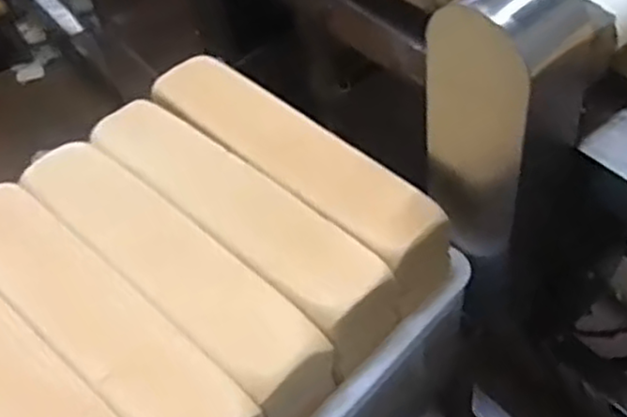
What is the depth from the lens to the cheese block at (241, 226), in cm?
67.5
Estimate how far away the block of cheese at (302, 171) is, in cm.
70.9
